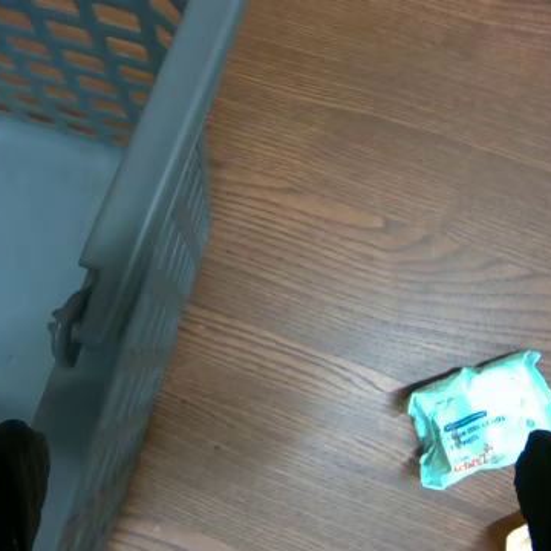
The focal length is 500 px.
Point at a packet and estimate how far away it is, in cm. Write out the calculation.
Location: (478, 412)
Endpoints: (464, 367), (495, 466)
Apparent size = √((495 − 464)² + (466 − 367)²) = 104 px
Actual size ≈ 7.4 cm
Distance from the camera = focal length × actual size / apparent size = 500 × 7.4 / 104 = 35.6 cm
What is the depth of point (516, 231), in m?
0.415
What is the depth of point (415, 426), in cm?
37.3
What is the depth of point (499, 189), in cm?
42.1
